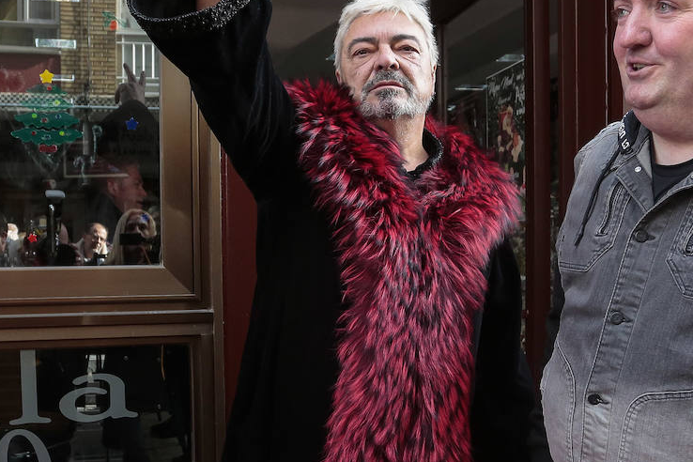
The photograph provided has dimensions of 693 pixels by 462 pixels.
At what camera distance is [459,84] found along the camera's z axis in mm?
4056

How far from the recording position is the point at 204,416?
7.91ft

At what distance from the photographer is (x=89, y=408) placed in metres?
2.39

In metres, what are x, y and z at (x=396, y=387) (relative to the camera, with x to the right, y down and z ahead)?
(0.11, 0.35, 1.83)

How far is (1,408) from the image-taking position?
2319 millimetres

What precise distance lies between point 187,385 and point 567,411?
1.22m

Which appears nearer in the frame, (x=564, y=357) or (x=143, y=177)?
(x=564, y=357)

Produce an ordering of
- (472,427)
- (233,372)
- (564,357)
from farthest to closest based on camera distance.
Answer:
1. (233,372)
2. (472,427)
3. (564,357)

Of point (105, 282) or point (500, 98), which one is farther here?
point (500, 98)

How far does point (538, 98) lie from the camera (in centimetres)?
298

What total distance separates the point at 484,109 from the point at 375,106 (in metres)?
1.81

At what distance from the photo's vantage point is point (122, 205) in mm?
2412

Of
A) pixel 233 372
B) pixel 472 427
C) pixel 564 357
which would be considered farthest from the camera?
pixel 233 372

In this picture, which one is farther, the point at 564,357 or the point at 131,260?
the point at 131,260

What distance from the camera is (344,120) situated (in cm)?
195

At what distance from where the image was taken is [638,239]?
1.55m

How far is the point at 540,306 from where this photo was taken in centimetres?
305

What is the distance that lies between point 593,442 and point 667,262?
370 millimetres

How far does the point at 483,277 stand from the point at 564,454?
0.50 m

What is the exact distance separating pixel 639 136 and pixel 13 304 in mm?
1718

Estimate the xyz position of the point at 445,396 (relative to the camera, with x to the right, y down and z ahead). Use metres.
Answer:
(0.23, 0.38, 1.90)

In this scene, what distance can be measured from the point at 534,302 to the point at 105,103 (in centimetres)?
172

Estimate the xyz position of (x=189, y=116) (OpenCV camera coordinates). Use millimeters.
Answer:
(-471, -343, 2392)
